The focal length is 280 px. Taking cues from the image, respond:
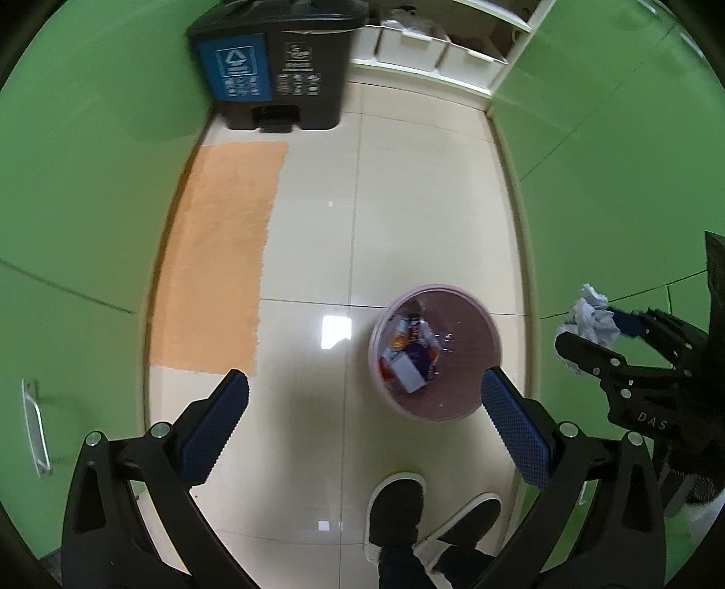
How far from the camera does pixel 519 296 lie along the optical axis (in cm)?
65.9

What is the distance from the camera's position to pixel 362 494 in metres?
0.51

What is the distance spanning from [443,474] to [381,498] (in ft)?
0.53

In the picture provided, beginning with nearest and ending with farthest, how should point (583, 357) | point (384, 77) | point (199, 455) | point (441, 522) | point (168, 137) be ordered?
point (199, 455) < point (583, 357) < point (168, 137) < point (441, 522) < point (384, 77)

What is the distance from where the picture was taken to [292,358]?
55.5 centimetres

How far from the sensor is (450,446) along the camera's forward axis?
0.55 meters

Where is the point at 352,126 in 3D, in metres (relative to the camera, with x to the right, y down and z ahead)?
(-0.026, -0.484, 0.709)

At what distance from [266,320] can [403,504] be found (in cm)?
49.9

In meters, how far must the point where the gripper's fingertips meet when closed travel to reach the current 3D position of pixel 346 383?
0.45

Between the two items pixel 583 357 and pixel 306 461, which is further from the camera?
pixel 306 461

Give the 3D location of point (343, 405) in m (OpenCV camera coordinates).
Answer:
(-0.037, 0.233, 0.546)

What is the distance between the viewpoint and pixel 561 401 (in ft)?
1.51

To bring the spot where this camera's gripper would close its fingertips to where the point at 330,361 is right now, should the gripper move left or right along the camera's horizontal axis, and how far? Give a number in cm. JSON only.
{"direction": "left", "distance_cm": 6.4}

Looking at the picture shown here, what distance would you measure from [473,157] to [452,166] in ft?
0.34

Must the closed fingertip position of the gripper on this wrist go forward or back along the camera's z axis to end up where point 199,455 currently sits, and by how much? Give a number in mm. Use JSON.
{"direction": "back", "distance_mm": 66}

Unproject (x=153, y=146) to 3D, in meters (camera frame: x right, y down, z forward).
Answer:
(-0.446, -0.315, 0.410)

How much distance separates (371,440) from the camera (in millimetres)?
536

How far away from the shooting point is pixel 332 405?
0.54m

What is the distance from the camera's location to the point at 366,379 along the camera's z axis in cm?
56.4

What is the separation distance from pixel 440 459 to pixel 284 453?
0.35m

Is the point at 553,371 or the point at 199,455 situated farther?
the point at 553,371

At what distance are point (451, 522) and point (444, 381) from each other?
41.4 centimetres

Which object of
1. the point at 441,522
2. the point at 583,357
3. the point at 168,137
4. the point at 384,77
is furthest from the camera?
the point at 384,77

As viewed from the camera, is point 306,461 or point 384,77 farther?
point 384,77

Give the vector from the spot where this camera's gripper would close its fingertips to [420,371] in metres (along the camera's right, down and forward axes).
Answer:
(0.115, 0.118, 0.391)

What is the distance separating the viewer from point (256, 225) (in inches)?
23.85

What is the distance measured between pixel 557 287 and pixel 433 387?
36.6 centimetres
